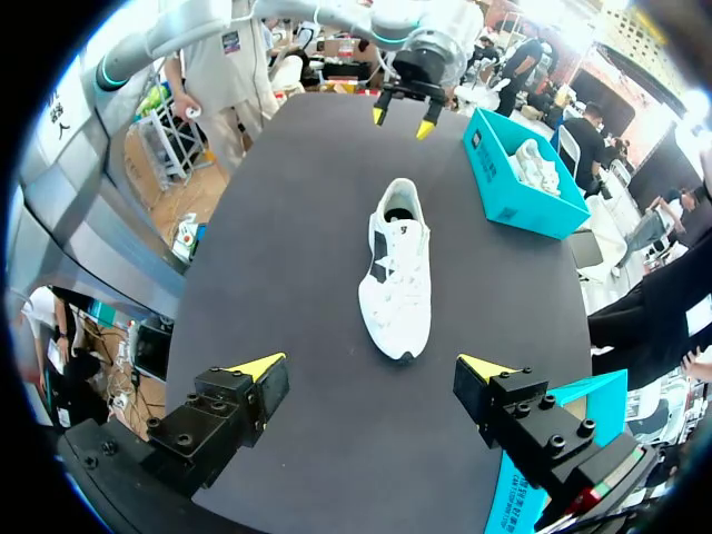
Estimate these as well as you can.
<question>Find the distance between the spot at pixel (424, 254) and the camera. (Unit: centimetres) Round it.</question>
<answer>36 cm from the camera.</answer>
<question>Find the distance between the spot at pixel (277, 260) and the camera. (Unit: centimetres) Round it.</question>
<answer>41 cm from the camera.</answer>
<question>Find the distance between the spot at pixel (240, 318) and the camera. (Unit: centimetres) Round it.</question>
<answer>36 cm from the camera.</answer>
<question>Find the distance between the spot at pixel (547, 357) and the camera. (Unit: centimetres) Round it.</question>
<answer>38 cm from the camera.</answer>
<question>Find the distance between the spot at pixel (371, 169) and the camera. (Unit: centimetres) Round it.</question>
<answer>53 cm from the camera.</answer>
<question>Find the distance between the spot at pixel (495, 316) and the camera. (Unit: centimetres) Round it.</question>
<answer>41 cm from the camera.</answer>
